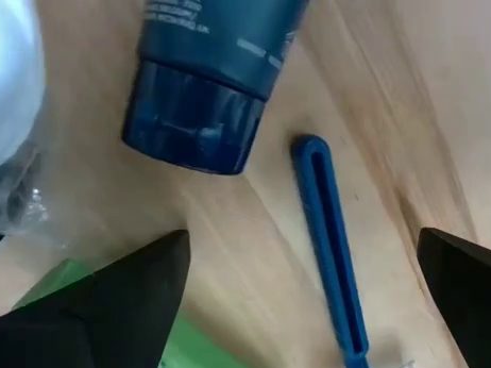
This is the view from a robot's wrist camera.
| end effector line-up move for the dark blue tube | Left 1 inch and up 2 inches |
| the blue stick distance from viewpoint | 5 inches |
